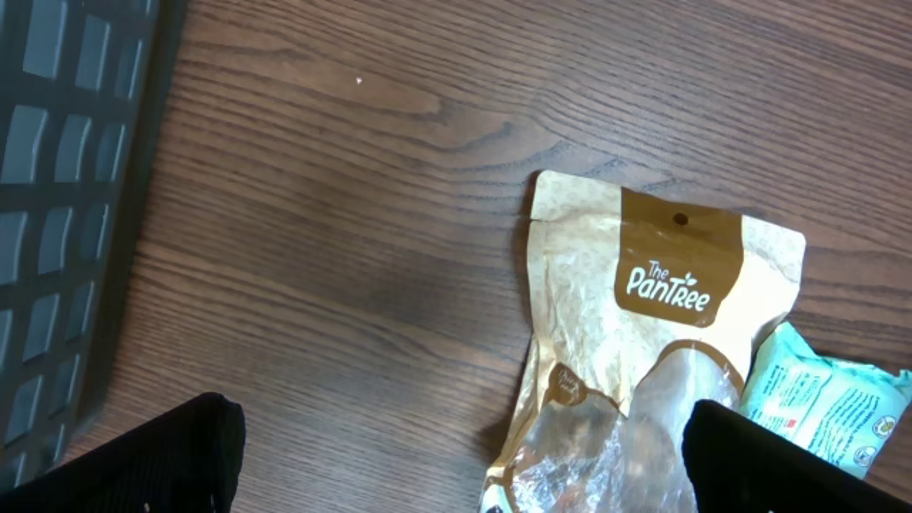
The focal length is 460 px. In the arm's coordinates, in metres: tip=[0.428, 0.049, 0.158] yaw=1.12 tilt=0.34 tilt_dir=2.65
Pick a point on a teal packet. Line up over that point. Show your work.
Teal packet: at (828, 401)
Spot straight below the gripper: (452, 284)
Gap right in the image ≈ 0.198 m
Gap up in the image ≈ -0.056 m
Image right, in the arm's axes = (cos(yaw), sin(yaw)) = (cos(1.12), sin(1.12)) = (0.436, 0.900)
Image up, in the arm's axes = (-sin(yaw), cos(yaw)) = (-0.900, 0.436)
Move = gap right × image right + gap up × image up = 0.198 × (0.436, 0.900) + (-0.056) × (-0.900, 0.436) = (0.137, 0.154) m
Goal = tip + move = (0.428, 0.049) + (0.137, 0.154) = (0.565, 0.203) m
Distance to move = √(0.137² + 0.154²) = 0.206 m
Lined up before the move (within 0.02 m)? 0.206 ≥ 0.02, so no
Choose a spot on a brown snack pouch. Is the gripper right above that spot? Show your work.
Brown snack pouch: at (666, 278)
Spot straight below the gripper: (452, 284)
Gap right in the image ≈ 0.106 m
Gap up in the image ≈ 0.009 m
Image right, in the arm's axes = (cos(yaw), sin(yaw)) = (cos(1.12), sin(1.12)) = (0.436, 0.900)
Image up, in the arm's axes = (-sin(yaw), cos(yaw)) = (-0.900, 0.436)
Move = gap right × image right + gap up × image up = 0.106 × (0.436, 0.900) + 0.009 × (-0.900, 0.436) = (0.038, 0.099) m
Goal = tip + move = (0.428, 0.049) + (0.038, 0.099) = (0.466, 0.148) m
Distance to move = √(0.038² + 0.099²) = 0.106 m
Lined up (within 0.02 m)? 0.106 ≥ 0.02, so no
